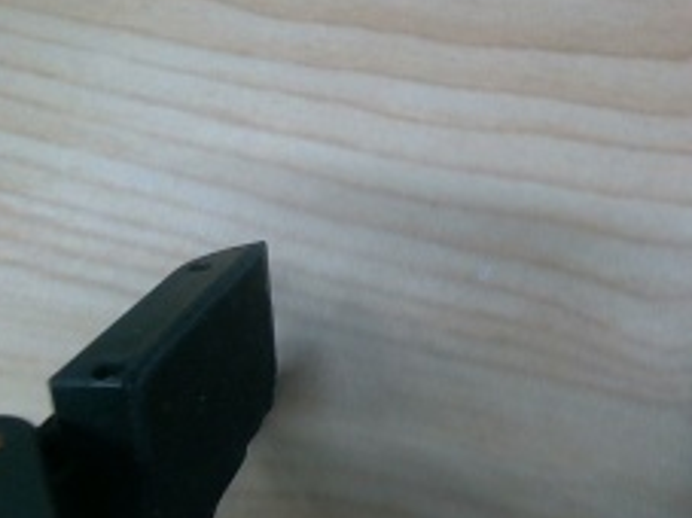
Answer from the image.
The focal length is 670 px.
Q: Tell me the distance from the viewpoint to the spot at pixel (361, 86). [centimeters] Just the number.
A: 13.0
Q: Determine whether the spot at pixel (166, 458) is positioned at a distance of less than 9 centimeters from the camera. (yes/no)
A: yes
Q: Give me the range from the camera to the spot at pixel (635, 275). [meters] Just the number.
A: 0.103
